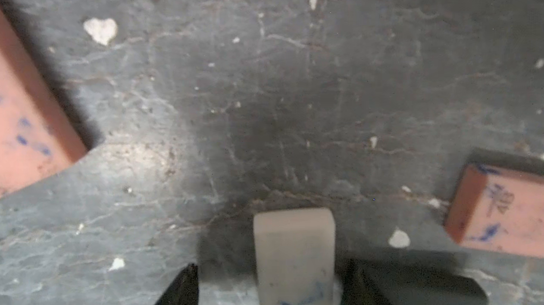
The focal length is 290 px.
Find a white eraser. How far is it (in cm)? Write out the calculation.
Position in the image: (294, 233)
Opposite edges: (257, 279), (333, 273)
Apparent size = sqrt((333 - 257)**2 + (279 - 273)**2) = 76 px
True size ~ 2.5 cm
Distance from the camera = focal length * true size / apparent size = 290 * 2.5 / 76 = 9.5 cm
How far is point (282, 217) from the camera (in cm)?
9.3
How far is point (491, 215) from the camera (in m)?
0.09
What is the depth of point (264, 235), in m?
0.09
